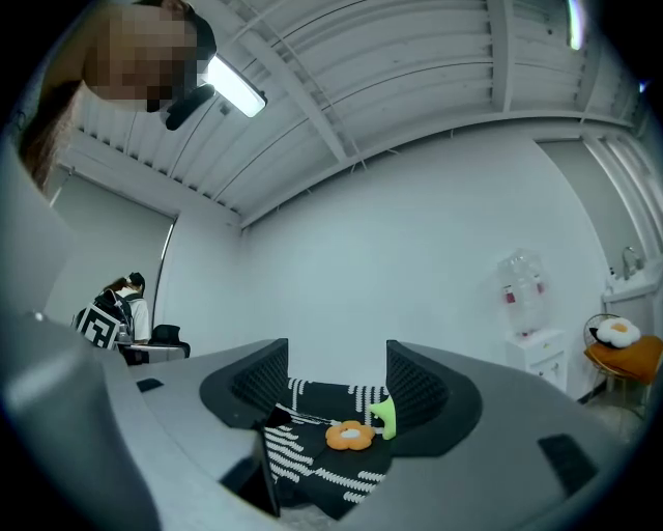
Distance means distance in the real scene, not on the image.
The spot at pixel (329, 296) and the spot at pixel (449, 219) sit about 115 centimeters from each other.
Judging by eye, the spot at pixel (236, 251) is 212 centimeters from the camera.
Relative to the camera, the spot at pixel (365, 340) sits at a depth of 110 centimeters.
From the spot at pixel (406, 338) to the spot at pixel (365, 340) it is 30 centimeters.
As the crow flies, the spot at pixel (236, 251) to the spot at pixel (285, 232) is 89 centimeters.
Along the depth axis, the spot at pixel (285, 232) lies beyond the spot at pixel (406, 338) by 91 centimeters.
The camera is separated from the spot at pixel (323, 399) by 101 centimeters.
